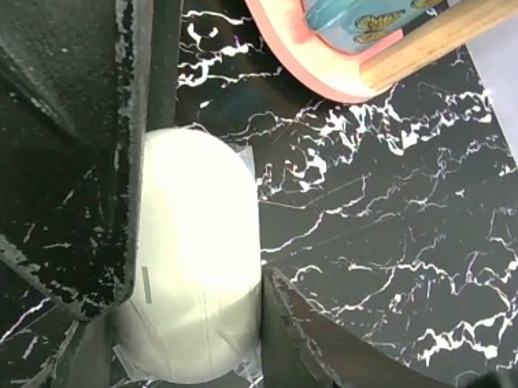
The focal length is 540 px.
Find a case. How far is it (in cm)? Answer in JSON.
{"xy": [192, 229], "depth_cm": 12.0}
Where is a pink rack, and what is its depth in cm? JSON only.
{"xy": [280, 21], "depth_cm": 44.4}
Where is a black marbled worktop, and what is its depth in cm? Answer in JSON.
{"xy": [398, 229], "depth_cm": 49.1}
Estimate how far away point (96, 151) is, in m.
0.078
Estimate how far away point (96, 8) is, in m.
0.067
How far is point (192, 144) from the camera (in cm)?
12.6
